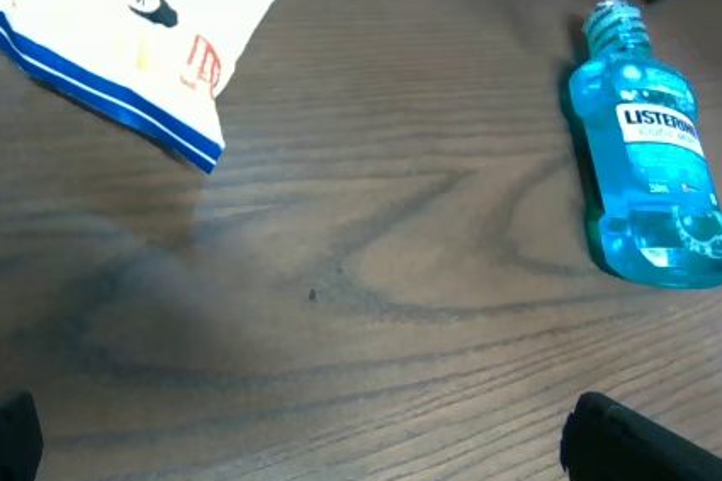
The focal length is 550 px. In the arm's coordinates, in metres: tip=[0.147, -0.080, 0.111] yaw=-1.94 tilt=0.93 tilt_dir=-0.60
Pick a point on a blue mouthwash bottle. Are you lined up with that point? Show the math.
Blue mouthwash bottle: pixel (663, 233)
Going straight down, the gripper lands at: (201, 456)
Gap right in the image: about 0.214 m
Gap up in the image: about 0.104 m
Image right, in the arm's axes = (cos(yaw), sin(yaw)) = (cos(-1.94), sin(-1.94)) = (-0.361, -0.933)
Image up, in the arm's axes = (-sin(yaw), cos(yaw)) = (0.933, -0.361)
Move = gap right * image right + gap up * image up = 0.214 * (-0.361, -0.933) + 0.104 * (0.933, -0.361) = (0.020, -0.237) m
Goal = tip + move = (0.147, -0.080) + (0.020, -0.237) = (0.167, -0.317) m
Length of the move = sqrt(0.020^2 + (-0.237)^2) = 0.238 m
Lined up (within 0.02 m)? 0.238 >= 0.02, so no
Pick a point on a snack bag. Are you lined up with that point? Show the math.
Snack bag: pixel (123, 5)
Going straight down, the gripper lands at: (201, 456)
Gap right in the image: about -0.049 m
Gap up in the image: about 0.152 m
Image right, in the arm's axes = (cos(yaw), sin(yaw)) = (cos(-1.94), sin(-1.94)) = (-0.361, -0.933)
Image up, in the arm's axes = (-sin(yaw), cos(yaw)) = (0.933, -0.361)
Move = gap right * image right + gap up * image up = -0.049 * (-0.361, -0.933) + 0.152 * (0.933, -0.361) = (0.160, -0.009) m
Goal = tip + move = (0.147, -0.080) + (0.160, -0.009) = (0.307, -0.089) m
Length of the move = sqrt(0.160^2 + (-0.009)^2) = 0.160 m
Lined up (within 0.02 m)? 0.160 >= 0.02, so no
